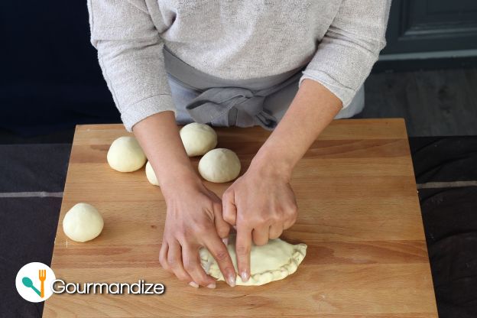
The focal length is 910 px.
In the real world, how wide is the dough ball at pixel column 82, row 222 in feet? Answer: It measures about 0.2 feet.
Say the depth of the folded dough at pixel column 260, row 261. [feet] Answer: Somewhere near 4.1 feet.
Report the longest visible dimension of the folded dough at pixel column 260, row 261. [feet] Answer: It comes to about 0.5 feet.
